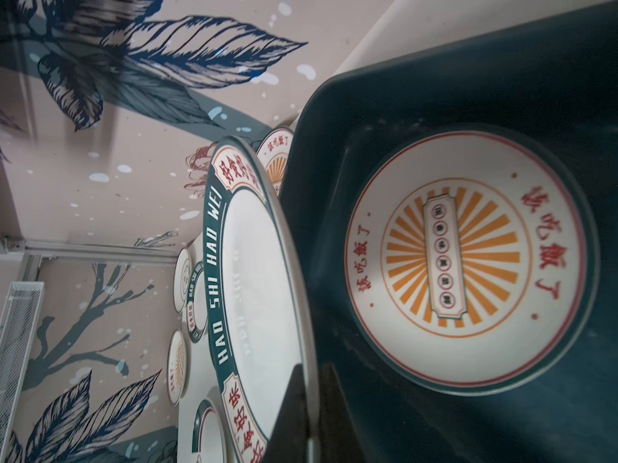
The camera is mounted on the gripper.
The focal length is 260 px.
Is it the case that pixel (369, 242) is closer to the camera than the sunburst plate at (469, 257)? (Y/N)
N
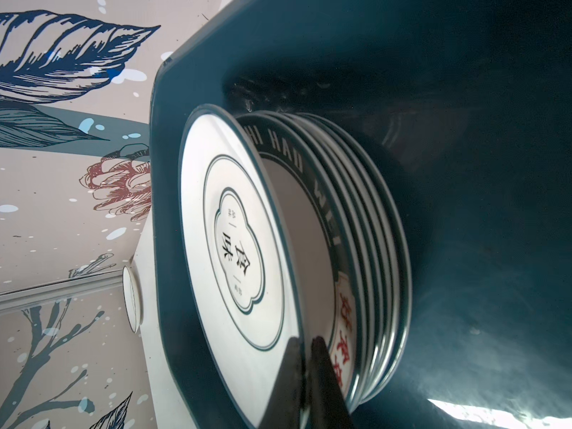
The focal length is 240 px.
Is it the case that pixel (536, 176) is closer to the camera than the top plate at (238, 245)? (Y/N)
Y
